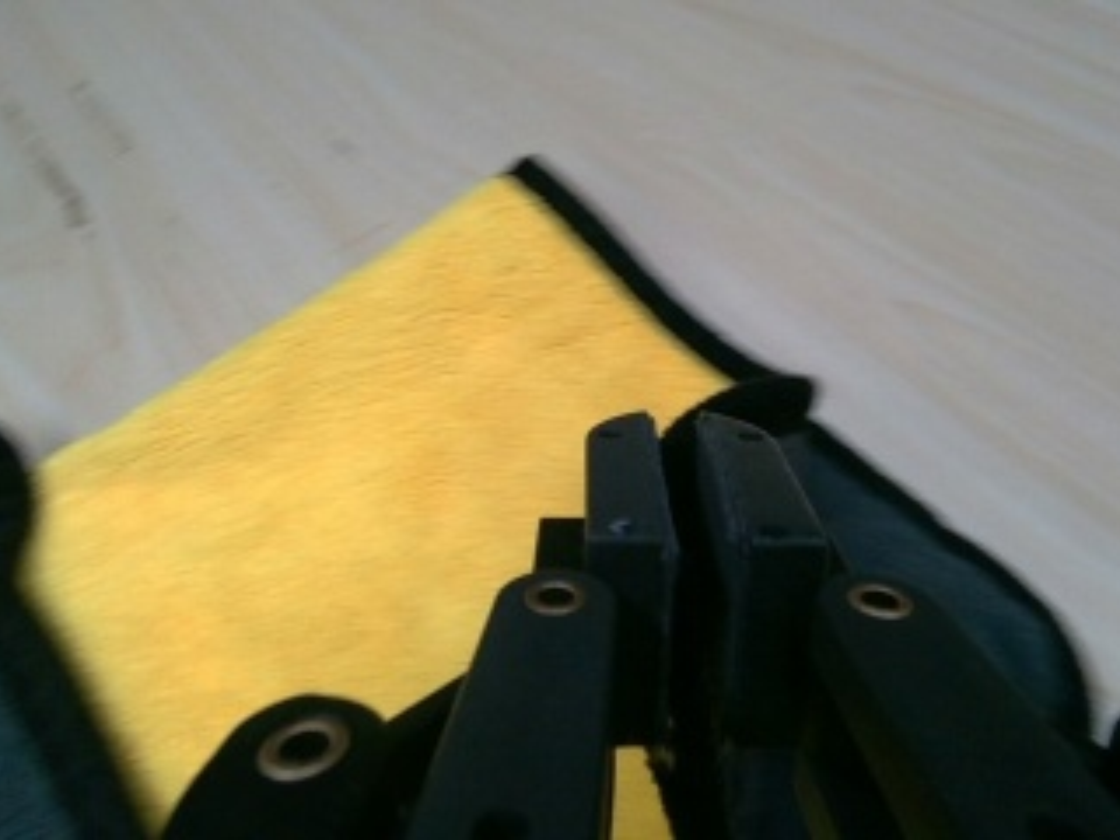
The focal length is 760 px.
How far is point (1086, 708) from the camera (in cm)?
13.4
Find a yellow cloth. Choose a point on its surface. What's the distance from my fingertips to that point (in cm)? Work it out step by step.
Where the fingertips would meet: pixel (657, 464), depth: about 11.2 cm
Yellow cloth: pixel (285, 533), depth: about 16.3 cm
Forward = object depth - fingertip depth = 16.3 - 11.2 = 5.1 cm
Right of the fingertips: about -7.6 cm
Down from the fingertips: about 1.8 cm
Straight-line distance = sqrt(forward^2 + right^2 + down^2) = sqrt(5.1^2 + (-7.6)^2 + 1.8^2) = 9.3 cm
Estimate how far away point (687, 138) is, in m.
0.24
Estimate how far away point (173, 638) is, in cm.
15.1
